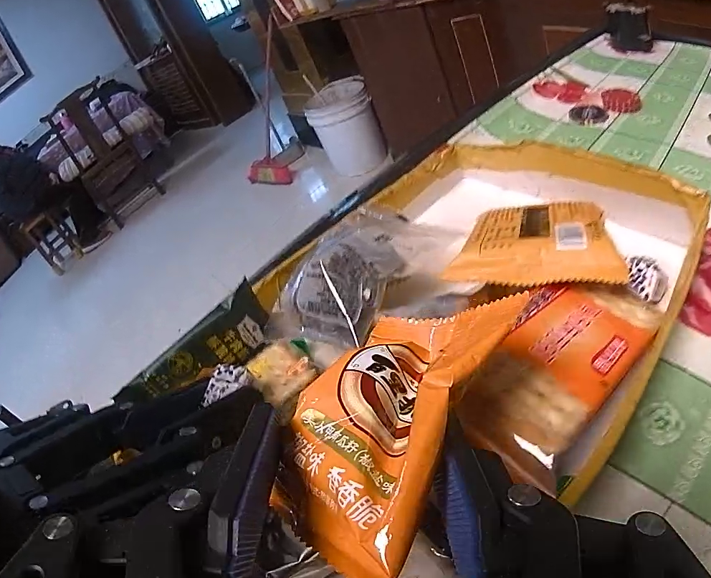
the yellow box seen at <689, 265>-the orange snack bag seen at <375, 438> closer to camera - the orange snack bag
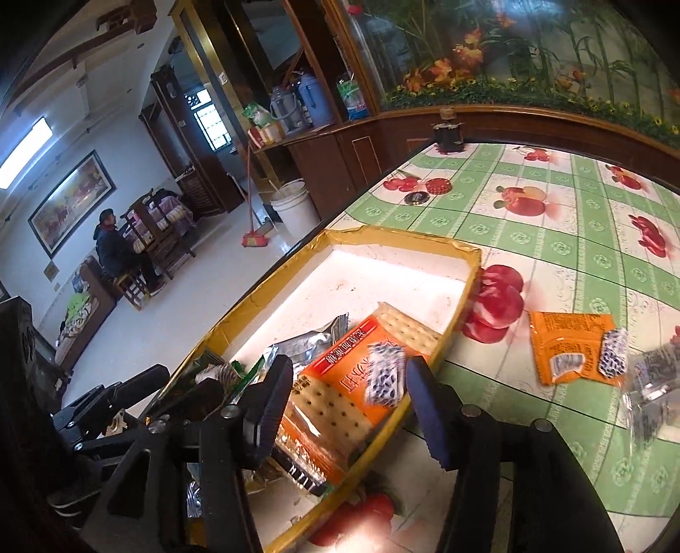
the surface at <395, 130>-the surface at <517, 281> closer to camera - the surface at <517, 281>
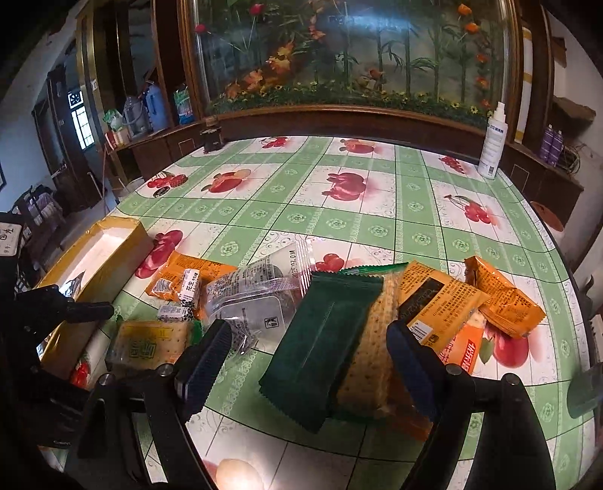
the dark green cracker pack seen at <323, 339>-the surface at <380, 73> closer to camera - the dark green cracker pack seen at <323, 339>
